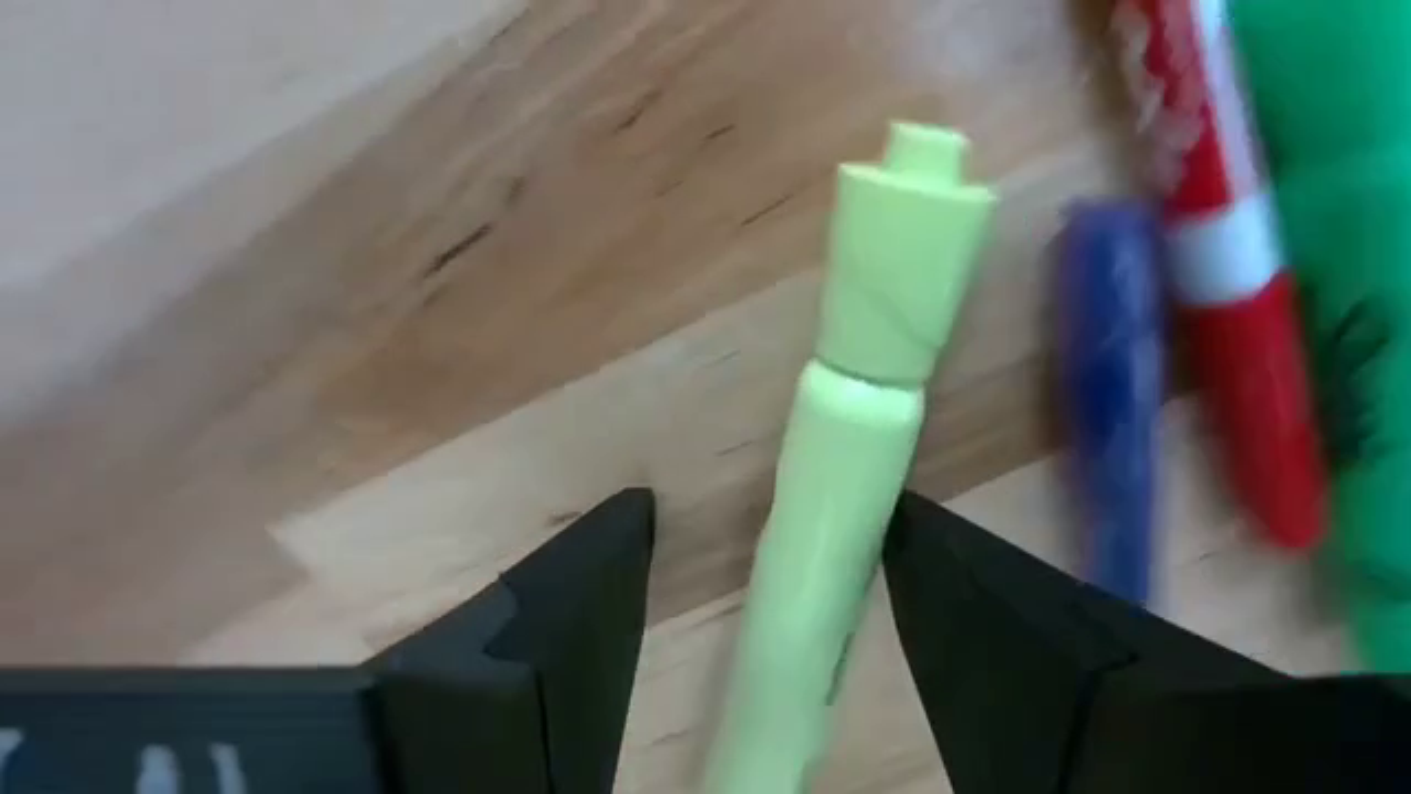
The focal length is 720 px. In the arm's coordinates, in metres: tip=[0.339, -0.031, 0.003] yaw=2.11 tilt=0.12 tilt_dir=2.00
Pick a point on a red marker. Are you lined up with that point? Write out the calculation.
Red marker: pixel (1235, 290)
Going straight down, the gripper lands at: (776, 528)
Gap right in the image ≈ 0.052 m
Gap up in the image ≈ 0.039 m
Image right, in the arm's axes = (cos(yaw), sin(yaw)) = (cos(2.11), sin(2.11)) = (-0.513, 0.858)
Image up, in the arm's axes = (-sin(yaw), cos(yaw)) = (-0.858, -0.513)
Move = gap right × image right + gap up × image up = 0.052 × (-0.513, 0.858) + 0.039 × (-0.858, -0.513) = (-0.060, 0.025) m
Goal = tip + move = (0.339, -0.031) + (-0.060, 0.025) = (0.279, -0.006) m
Length of the move = √((-0.060)² + 0.025²) = 0.065 m
Lined up (within 0.02 m)? 0.065 ≥ 0.02, so no
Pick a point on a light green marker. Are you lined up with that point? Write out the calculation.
Light green marker: pixel (849, 444)
Going straight down, the gripper lands at: (776, 528)
Gap right in the image ≈ 0.006 m
Gap up in the image ≈ 0.020 m
Image right, in the arm's axes = (cos(yaw), sin(yaw)) = (cos(2.11), sin(2.11)) = (-0.513, 0.858)
Image up, in the arm's axes = (-sin(yaw), cos(yaw)) = (-0.858, -0.513)
Move = gap right × image right + gap up × image up = 0.006 × (-0.513, 0.858) + 0.020 × (-0.858, -0.513) = (-0.020, -0.005) m
Goal = tip + move = (0.339, -0.031) + (-0.020, -0.005) = (0.319, -0.036) m
Length of the move = √((-0.020)² + (-0.005)²) = 0.021 m
Lined up (within 0.02 m)? 0.021 ≥ 0.02, so no
